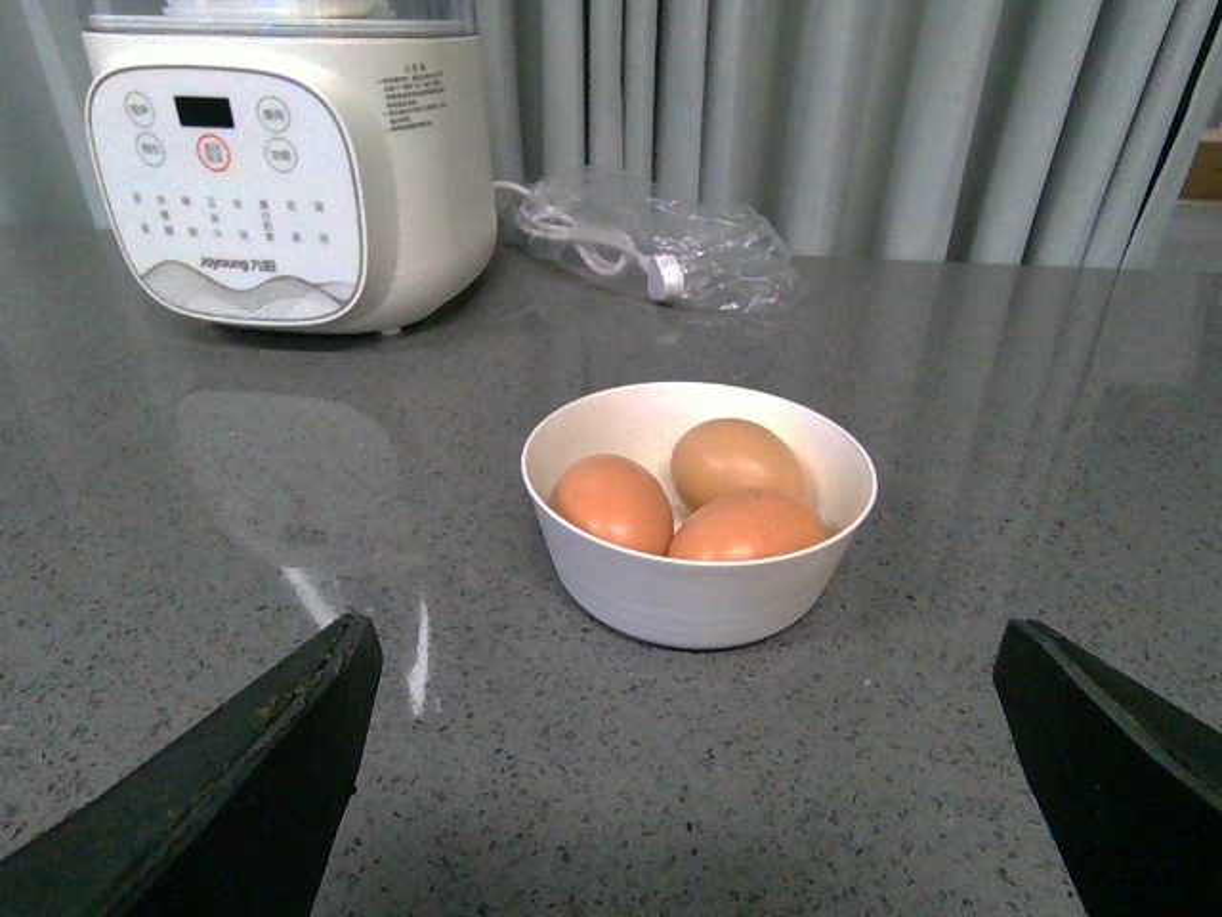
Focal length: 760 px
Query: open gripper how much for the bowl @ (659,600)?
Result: 10.3 centimetres.
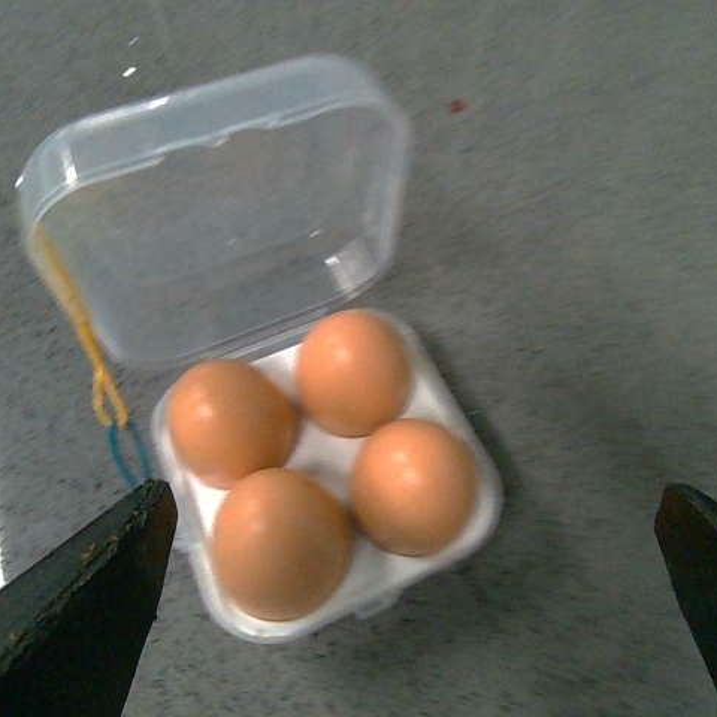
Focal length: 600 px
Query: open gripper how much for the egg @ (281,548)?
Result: 3.9 centimetres.
